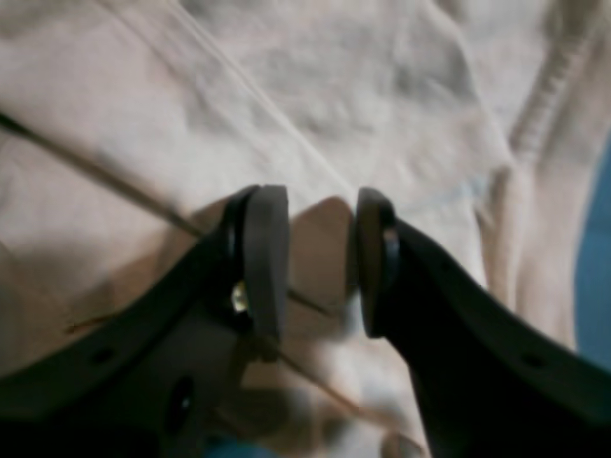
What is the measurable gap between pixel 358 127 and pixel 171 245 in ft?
0.242

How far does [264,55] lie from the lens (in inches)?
4.18

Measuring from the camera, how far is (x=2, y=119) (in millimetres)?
130

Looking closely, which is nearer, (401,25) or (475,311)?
(475,311)

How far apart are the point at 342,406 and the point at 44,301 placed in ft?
0.378

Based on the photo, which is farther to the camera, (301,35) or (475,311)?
(301,35)

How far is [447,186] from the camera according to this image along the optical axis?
10.4 cm

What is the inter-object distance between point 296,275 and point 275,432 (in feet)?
0.205

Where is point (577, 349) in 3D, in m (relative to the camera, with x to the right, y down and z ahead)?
(0.093, 0.041, 0.115)

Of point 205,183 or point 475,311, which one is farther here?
point 205,183

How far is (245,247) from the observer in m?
0.084

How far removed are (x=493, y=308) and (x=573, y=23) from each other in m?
0.089

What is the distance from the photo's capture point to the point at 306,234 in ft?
0.340

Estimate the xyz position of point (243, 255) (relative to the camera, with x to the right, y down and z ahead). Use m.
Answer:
(-0.016, 0.007, 0.089)

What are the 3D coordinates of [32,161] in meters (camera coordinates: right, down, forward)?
(-0.095, -0.024, 0.125)

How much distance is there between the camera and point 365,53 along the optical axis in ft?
0.323

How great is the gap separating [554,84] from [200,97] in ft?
0.345

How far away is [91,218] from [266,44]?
8.4 centimetres

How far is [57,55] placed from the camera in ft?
0.372

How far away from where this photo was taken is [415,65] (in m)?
0.096

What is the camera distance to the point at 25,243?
127 millimetres
